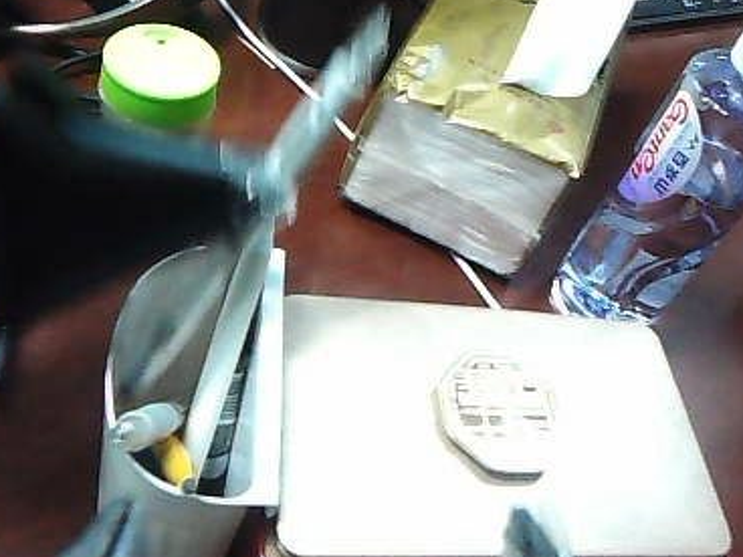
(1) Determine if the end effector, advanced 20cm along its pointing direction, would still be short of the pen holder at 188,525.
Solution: No.
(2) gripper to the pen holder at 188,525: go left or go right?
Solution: Left, I think.
